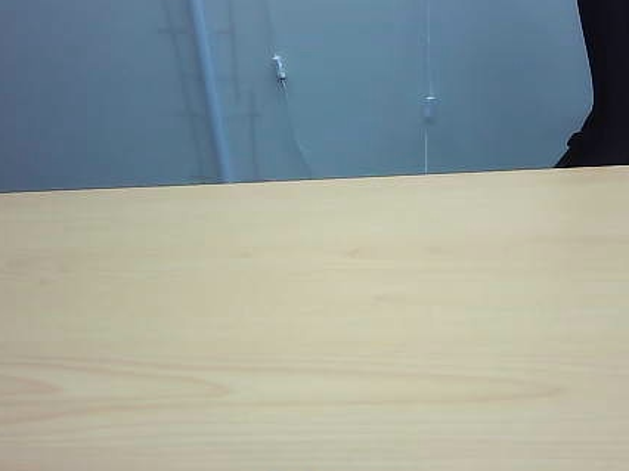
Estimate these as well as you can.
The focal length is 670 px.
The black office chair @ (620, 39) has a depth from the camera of 109cm.
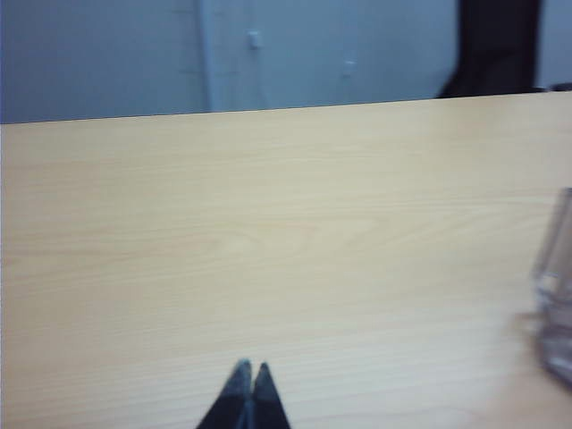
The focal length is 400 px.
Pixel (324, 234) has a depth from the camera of 38cm.
